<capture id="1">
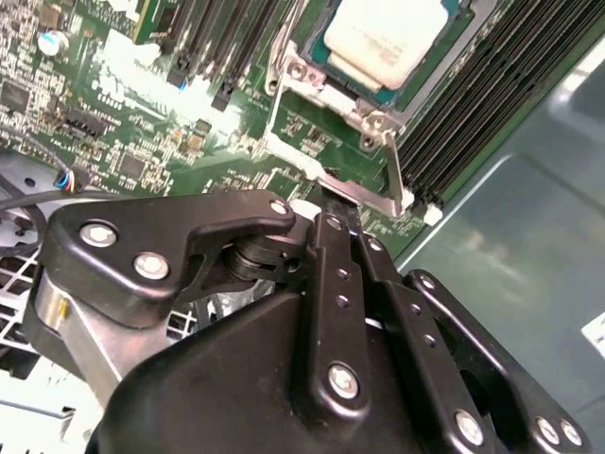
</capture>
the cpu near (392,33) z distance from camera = 0.160 metres.
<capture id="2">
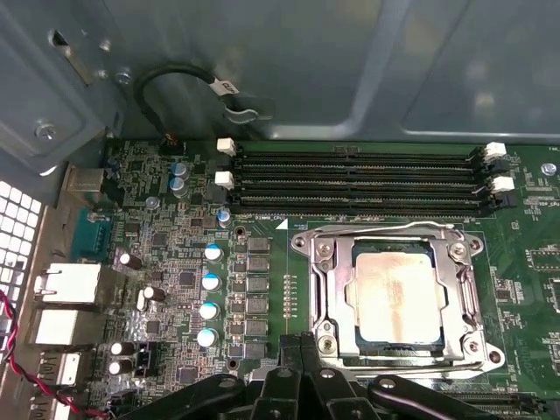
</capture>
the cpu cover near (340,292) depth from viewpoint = 0.171 metres.
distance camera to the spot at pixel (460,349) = 0.163 metres.
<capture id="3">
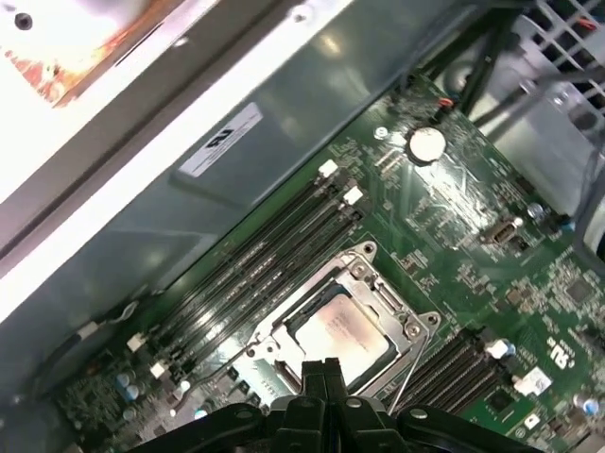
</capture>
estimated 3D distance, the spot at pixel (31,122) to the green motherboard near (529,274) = 0.339 metres.
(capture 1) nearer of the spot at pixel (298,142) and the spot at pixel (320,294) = The spot at pixel (320,294).
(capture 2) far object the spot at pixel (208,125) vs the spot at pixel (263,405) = The spot at pixel (208,125).
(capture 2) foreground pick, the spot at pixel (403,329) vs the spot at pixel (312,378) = The spot at pixel (312,378).
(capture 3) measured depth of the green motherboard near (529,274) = 0.217 metres.
